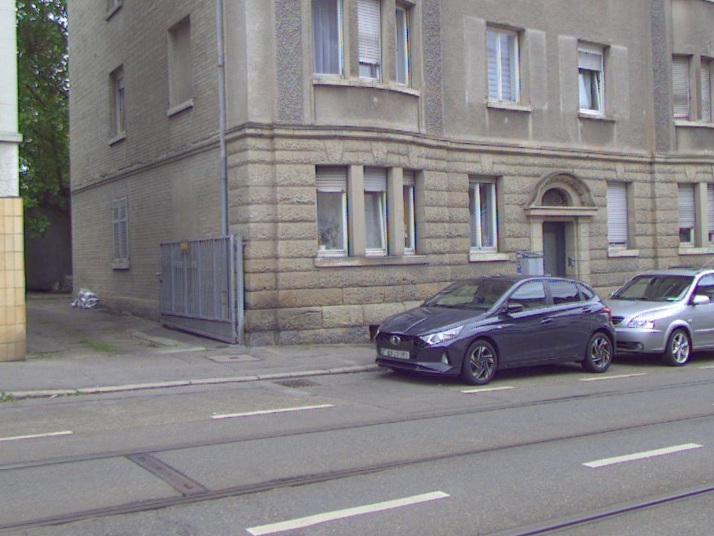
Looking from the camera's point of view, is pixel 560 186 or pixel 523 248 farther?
pixel 560 186

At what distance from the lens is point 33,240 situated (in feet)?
101

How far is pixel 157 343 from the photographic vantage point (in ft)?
43.0

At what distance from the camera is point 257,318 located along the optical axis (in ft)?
43.4

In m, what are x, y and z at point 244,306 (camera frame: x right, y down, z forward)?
(-2.00, 0.66, 13.25)

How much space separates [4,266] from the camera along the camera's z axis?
34.1 ft

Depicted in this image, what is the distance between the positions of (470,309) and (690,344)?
7011 mm

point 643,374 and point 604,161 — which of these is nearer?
point 643,374

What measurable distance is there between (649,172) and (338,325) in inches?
410

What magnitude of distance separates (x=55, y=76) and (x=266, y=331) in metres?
19.1

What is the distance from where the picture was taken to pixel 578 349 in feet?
38.8

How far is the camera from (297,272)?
535 inches

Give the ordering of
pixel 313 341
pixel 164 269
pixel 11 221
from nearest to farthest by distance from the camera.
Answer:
pixel 11 221
pixel 313 341
pixel 164 269

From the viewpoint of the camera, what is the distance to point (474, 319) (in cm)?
1054

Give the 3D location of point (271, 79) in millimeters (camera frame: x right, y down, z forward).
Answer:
(-1546, -3257, 13330)

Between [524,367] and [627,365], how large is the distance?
5.77 feet

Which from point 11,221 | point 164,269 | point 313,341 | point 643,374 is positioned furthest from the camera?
point 164,269

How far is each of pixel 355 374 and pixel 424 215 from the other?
5.28 meters

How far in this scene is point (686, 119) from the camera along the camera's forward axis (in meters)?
20.3

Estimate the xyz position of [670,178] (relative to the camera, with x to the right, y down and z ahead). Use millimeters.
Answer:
(8117, -2261, 20311)

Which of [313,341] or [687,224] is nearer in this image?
[313,341]

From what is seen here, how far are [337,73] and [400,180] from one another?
8.61 ft

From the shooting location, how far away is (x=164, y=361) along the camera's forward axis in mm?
10819
